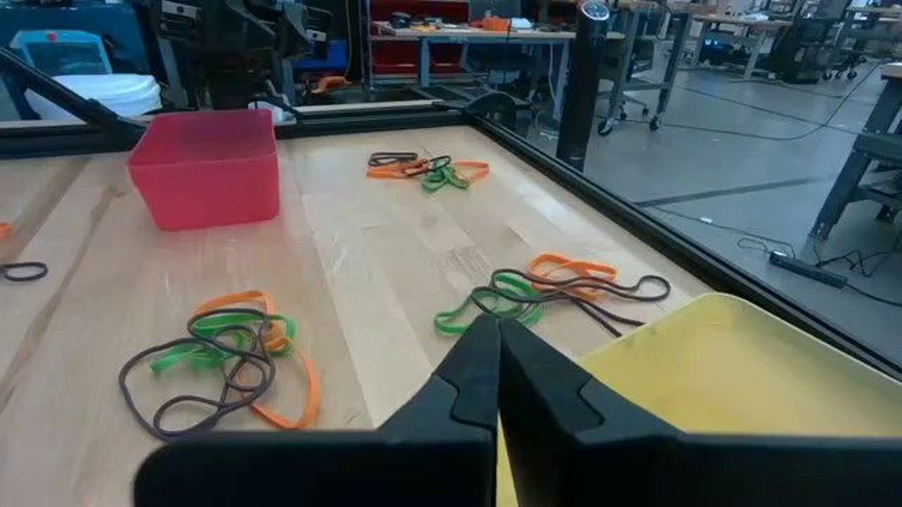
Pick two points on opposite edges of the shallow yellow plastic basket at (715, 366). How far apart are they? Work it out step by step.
Physical span: about 13.7 cm
Edges: (579, 361), (871, 367)
Span in pixels = sqrt((871 - 579)^2 + (367 - 361)^2) = 292 px
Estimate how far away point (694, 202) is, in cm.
274.2
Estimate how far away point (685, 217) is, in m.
2.561
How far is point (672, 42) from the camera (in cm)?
395.5
